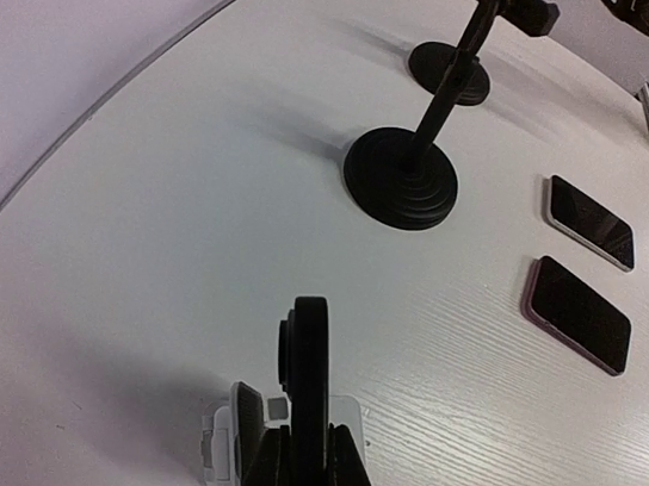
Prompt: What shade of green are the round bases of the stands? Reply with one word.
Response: Black

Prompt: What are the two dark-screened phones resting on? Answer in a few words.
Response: On the pale tabletop

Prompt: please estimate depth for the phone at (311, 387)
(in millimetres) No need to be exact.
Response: 82 millimetres

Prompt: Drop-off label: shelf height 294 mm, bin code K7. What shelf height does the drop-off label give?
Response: The label gives a shelf height of 294 mm.

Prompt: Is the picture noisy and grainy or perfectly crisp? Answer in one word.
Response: Grainy

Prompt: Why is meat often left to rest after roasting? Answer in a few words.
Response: To help it keep its juices

